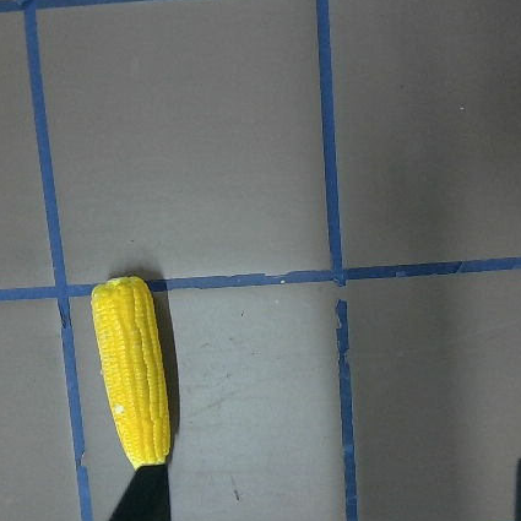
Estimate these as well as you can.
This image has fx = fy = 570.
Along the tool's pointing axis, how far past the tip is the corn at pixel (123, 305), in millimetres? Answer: 298 millimetres forward.
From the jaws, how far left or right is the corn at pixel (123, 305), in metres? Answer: Maybe 0.152 metres left.
